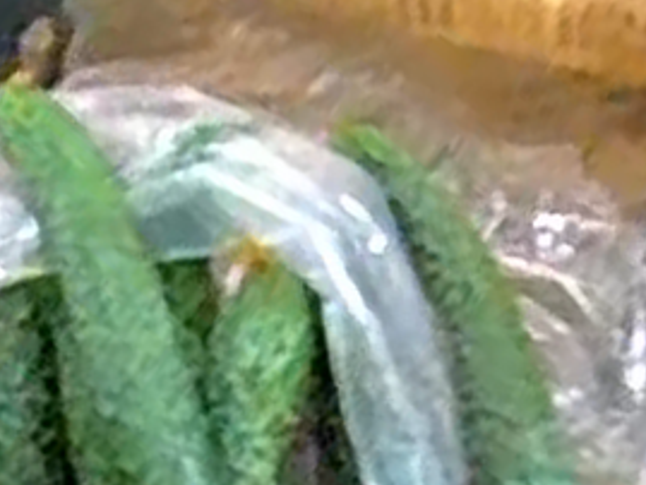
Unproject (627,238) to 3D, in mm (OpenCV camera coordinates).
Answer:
(123, -1, 708)

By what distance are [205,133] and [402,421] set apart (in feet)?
0.426

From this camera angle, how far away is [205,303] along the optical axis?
672 millimetres

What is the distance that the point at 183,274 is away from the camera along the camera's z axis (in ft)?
2.212

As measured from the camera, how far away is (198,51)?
80.4 centimetres

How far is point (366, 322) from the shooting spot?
0.631 metres

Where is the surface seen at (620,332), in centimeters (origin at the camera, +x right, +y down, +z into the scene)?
(11.6, 3.5, 68.1)

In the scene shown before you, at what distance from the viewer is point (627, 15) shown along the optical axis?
879 mm

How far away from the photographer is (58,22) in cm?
82.5

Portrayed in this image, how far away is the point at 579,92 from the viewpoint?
756mm

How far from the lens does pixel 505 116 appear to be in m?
0.759

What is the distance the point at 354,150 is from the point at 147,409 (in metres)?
0.171

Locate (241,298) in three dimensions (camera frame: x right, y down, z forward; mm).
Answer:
(-29, 20, 633)

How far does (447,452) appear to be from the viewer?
0.618 m
